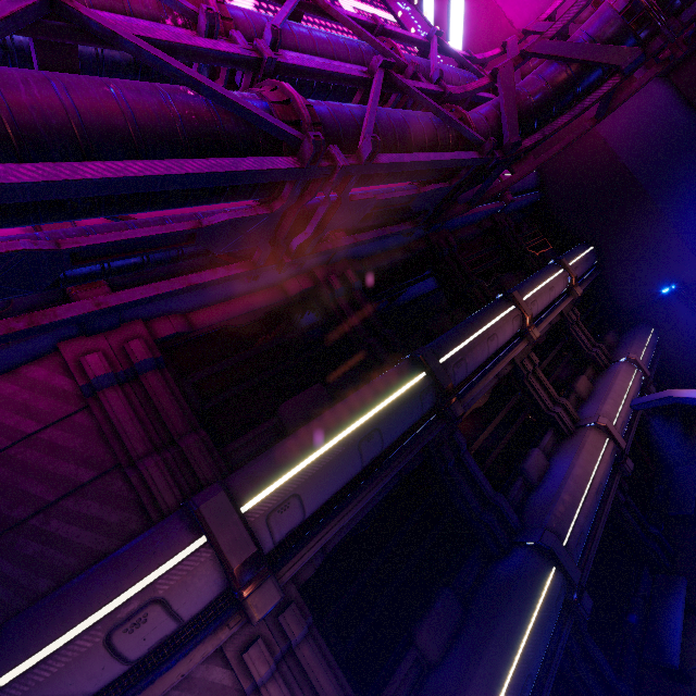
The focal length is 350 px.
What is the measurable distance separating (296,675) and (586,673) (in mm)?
6645

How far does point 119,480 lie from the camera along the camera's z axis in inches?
199

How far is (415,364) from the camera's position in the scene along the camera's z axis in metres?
7.61

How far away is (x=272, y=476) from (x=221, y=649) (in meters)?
2.38

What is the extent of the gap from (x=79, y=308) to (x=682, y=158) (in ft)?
71.2

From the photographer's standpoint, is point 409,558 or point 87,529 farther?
point 409,558

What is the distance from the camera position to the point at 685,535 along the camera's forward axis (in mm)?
10922

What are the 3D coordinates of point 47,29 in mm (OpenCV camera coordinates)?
(-2950, -3121, 3414)

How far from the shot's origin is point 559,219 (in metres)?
17.5

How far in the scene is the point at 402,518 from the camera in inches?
287

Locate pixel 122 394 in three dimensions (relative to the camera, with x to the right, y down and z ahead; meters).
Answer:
(-3.45, 0.71, 5.32)

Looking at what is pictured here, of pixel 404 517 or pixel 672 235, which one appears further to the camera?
pixel 672 235

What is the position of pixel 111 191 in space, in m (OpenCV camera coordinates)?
(-2.11, -1.39, 3.11)

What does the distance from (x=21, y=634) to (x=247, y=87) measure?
7407mm

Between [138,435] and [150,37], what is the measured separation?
5.06m

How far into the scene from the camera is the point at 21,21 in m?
3.04

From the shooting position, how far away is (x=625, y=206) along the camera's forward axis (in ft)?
51.3

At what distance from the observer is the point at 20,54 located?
4.38 metres

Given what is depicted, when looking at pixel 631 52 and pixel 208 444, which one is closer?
pixel 208 444

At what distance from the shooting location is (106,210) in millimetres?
3887

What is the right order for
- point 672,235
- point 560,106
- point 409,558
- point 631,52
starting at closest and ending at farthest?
point 409,558 < point 631,52 < point 560,106 < point 672,235

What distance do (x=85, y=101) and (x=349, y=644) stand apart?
26.5 feet

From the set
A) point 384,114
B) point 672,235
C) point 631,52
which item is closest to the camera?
point 384,114
